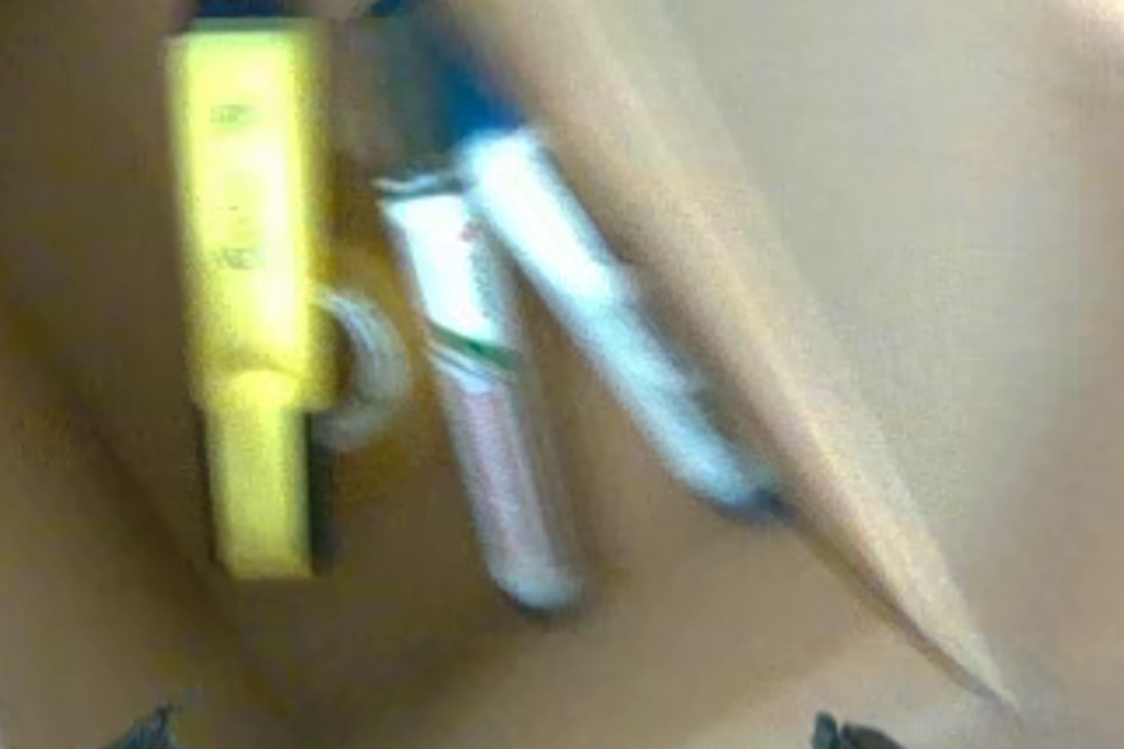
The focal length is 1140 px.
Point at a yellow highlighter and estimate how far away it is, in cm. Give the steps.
Position in the image: (250, 47)
Endpoints: (187, 288), (323, 284)
Size in pixels = √((323 − 187)² + (288 − 284)²) = 136 px
True size ≈ 2.8 cm
Depth = focal length × true size / size in pixels = 1140 × 2.8 / 136 = 23.5 cm
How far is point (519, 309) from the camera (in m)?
0.270
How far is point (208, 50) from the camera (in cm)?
22.5
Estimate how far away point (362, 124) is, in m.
0.261
